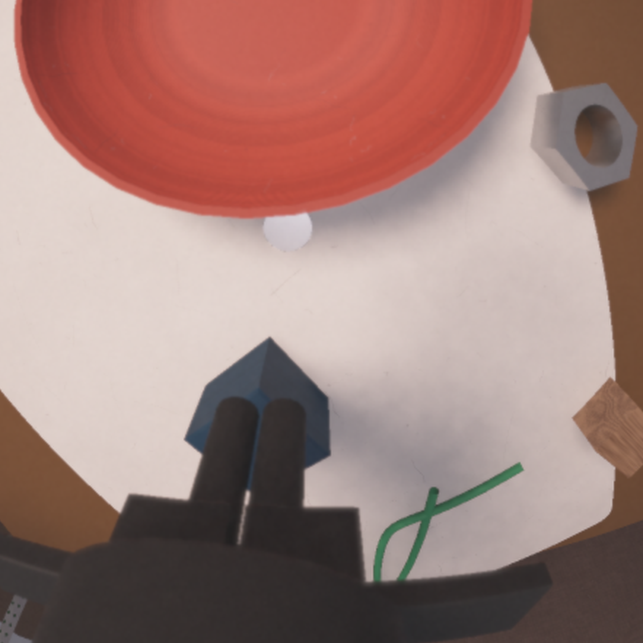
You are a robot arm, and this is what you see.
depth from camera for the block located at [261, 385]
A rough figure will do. Maybe 5 inches.
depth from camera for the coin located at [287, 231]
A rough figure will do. Maybe 6 inches.
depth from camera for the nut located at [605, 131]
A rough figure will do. Maybe 5 inches.
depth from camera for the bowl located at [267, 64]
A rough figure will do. Maybe 5 inches.
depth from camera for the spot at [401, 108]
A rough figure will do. Maybe 5 inches.
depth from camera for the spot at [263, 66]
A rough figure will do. Maybe 5 inches.
